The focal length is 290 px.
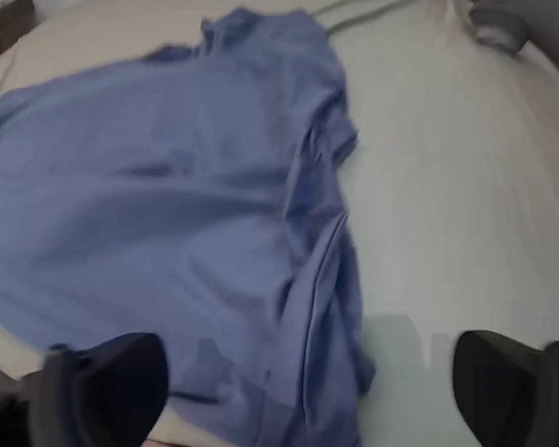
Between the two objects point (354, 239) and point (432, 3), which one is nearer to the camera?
point (354, 239)

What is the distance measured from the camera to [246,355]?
169 millimetres

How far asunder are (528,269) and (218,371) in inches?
8.68

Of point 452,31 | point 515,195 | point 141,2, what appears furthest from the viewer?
point 141,2

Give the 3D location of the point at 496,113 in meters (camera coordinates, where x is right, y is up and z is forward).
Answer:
(0.230, 0.116, 0.231)

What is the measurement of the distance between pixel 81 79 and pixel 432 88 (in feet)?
1.624

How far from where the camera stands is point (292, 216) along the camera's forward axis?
179 mm

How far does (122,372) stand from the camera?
80 mm

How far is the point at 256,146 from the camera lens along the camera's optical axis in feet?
0.687

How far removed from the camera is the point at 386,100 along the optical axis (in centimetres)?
24.4

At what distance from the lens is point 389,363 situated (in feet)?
0.440

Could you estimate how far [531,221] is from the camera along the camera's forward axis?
0.164 m

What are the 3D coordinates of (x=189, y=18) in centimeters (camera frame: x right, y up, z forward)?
(-18.4, 38.3, 44.1)

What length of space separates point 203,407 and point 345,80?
0.288 meters

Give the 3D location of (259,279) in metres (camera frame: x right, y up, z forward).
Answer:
(-0.014, -0.038, 0.191)

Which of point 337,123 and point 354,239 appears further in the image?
point 337,123

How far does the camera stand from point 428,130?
0.723 ft

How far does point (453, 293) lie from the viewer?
14.8cm

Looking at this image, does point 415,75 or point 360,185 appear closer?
point 360,185

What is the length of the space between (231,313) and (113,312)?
0.329 ft

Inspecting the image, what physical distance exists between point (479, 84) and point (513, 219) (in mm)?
204

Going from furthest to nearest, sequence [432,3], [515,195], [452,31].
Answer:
[432,3]
[452,31]
[515,195]

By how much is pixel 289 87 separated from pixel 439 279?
0.667ft
